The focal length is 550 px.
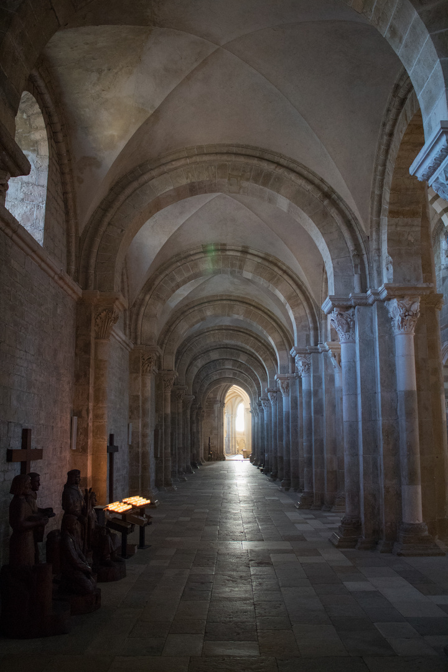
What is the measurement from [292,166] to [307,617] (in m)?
8.08

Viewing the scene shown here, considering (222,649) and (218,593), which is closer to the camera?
(222,649)

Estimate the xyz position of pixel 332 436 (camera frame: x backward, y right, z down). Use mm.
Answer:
(-13445, 2661, 2462)

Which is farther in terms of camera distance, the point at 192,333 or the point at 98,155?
the point at 192,333

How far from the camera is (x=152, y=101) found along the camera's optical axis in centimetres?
920

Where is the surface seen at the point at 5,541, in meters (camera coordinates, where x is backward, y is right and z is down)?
(-6.21, -2.47, 2.33)

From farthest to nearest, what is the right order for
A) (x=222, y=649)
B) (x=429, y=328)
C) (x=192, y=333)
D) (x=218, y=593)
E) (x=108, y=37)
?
(x=192, y=333) > (x=429, y=328) > (x=108, y=37) > (x=218, y=593) > (x=222, y=649)

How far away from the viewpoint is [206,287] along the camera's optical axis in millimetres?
20859

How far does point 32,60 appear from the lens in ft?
18.4

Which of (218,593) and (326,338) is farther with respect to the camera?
(326,338)

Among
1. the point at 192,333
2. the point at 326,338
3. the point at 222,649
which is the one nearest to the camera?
the point at 222,649

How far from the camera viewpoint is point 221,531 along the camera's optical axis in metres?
10.6

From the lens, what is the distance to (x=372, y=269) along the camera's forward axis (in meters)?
9.71

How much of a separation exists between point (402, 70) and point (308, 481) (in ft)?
33.4

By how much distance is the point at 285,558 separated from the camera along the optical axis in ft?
27.0

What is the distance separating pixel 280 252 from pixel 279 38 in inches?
304

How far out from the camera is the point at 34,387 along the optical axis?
7477 mm

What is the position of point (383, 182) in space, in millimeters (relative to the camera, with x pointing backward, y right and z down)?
(-9312, 2709, -2603)

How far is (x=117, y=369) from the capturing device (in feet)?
43.6

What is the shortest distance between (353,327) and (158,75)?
5313mm

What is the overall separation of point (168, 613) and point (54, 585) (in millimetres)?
1338

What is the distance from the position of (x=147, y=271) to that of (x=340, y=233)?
21.4ft

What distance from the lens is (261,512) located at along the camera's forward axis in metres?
13.2
